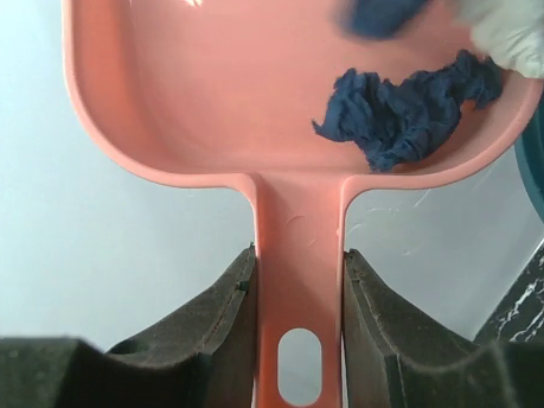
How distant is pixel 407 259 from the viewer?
2.047ft

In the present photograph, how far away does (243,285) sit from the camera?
109 millimetres

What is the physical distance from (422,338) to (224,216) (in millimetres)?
495

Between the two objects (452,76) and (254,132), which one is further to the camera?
(254,132)

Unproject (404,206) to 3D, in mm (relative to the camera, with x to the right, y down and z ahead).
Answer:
(170, 4, 585)

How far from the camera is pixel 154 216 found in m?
0.568

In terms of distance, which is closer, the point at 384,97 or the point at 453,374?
the point at 453,374

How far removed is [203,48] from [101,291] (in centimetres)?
53.0

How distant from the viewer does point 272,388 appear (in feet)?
0.427

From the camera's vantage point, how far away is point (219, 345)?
0.074m

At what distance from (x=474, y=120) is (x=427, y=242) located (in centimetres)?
49.6

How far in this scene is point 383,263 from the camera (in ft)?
2.064

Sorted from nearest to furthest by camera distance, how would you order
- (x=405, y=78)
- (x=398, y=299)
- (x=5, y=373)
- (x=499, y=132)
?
(x=5, y=373) → (x=398, y=299) → (x=499, y=132) → (x=405, y=78)

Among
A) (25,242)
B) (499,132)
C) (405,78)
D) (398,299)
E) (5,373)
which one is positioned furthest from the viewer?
(25,242)

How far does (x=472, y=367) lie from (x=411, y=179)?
94 millimetres

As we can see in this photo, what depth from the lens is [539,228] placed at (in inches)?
21.75

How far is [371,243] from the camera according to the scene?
2.018 ft

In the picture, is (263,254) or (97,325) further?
(97,325)

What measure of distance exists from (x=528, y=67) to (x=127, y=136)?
4.66 inches

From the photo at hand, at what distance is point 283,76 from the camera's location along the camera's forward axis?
0.513 feet

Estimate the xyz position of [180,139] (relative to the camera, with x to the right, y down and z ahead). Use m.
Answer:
(-0.031, -0.022, 0.160)

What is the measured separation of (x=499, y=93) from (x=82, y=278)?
58.6 centimetres

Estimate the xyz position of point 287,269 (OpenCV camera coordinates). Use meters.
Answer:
(0.005, 0.018, 0.132)
